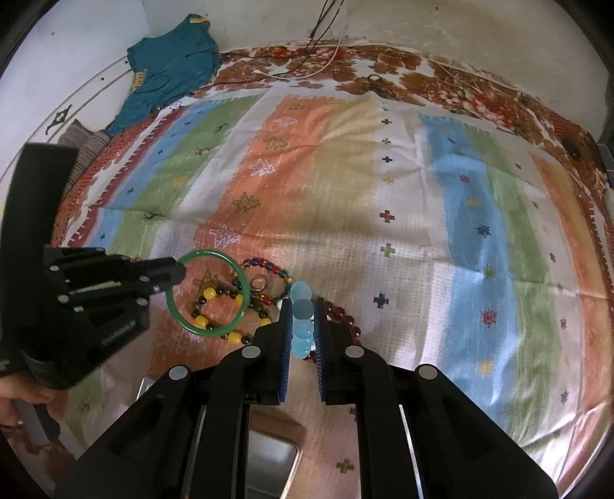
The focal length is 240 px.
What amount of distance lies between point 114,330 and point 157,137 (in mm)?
565

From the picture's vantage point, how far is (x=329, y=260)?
0.26 m

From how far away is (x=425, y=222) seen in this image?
273 millimetres

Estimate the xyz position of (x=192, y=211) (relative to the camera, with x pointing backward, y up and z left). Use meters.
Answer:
(-0.310, 0.057, 0.165)

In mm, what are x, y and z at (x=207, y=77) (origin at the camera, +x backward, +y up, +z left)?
(-584, 589, 336)

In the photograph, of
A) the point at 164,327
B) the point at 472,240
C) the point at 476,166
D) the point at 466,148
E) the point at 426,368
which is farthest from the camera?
the point at 466,148

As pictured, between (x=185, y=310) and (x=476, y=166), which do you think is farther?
(x=476, y=166)

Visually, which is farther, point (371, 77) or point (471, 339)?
point (371, 77)

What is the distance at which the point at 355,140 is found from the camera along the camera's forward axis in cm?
36.4

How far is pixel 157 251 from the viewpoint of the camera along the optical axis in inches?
10.75

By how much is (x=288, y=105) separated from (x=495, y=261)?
0.48m

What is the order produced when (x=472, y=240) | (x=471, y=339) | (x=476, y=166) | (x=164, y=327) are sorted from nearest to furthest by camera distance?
(x=471, y=339) → (x=164, y=327) → (x=472, y=240) → (x=476, y=166)

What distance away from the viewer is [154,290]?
0.444 ft

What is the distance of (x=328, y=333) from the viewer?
0.09m

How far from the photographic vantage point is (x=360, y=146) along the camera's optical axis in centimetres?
35.5

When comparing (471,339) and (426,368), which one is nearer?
(426,368)

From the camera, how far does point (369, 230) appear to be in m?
0.27

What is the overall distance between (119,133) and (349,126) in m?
0.72

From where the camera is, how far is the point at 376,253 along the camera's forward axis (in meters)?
0.25

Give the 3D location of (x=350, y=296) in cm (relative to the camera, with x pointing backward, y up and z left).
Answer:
(-23.8, -4.7, -4.5)

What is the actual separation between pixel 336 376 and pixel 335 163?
12.61 inches

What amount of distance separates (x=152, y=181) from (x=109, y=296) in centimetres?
35.3

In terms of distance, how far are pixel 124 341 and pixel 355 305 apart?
20.5 cm
